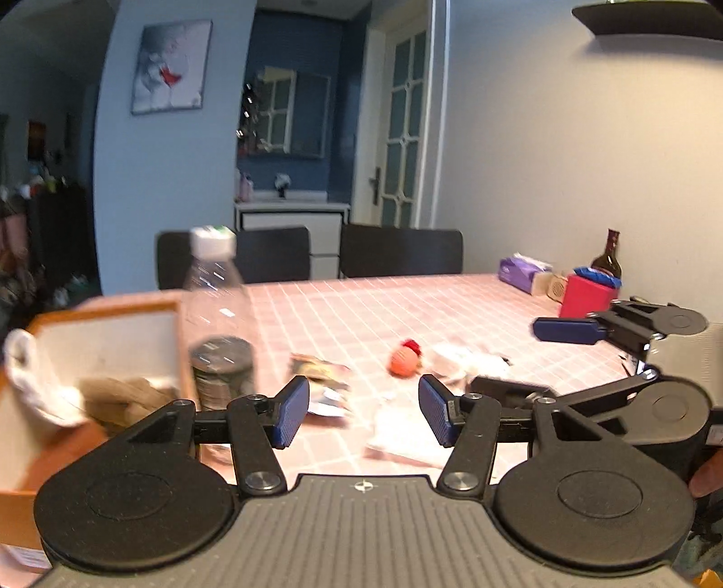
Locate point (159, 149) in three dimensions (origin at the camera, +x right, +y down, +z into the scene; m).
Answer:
(-1.209, -0.886, 1.529)

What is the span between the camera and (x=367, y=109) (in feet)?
6.551

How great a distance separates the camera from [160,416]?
0.078 m

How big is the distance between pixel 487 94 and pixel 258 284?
3.608 ft

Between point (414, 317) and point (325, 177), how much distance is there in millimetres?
2253

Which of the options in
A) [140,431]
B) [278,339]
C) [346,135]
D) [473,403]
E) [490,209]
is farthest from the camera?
[346,135]

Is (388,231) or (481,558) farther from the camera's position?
(388,231)

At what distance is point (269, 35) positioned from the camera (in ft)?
6.378

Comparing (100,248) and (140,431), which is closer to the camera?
(140,431)

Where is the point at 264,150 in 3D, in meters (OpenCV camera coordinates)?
(-0.790, -1.160, 2.294)

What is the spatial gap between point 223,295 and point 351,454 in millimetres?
215

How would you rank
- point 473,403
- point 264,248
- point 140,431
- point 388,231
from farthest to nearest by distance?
point 388,231 > point 264,248 > point 473,403 > point 140,431

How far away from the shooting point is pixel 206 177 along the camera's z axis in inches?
68.06

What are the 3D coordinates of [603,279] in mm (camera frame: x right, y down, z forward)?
(566, -55, 665)

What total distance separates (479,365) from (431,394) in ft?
1.113

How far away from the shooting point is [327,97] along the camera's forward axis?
2364 mm

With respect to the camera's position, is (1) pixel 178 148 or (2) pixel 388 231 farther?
(1) pixel 178 148

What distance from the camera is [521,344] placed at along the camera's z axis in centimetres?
61.8

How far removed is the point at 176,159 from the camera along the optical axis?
1606mm

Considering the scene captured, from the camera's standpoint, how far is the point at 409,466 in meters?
0.327

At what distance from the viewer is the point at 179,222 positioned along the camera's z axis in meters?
1.750

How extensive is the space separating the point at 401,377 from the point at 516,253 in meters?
0.817

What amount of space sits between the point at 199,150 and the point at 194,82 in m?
0.437
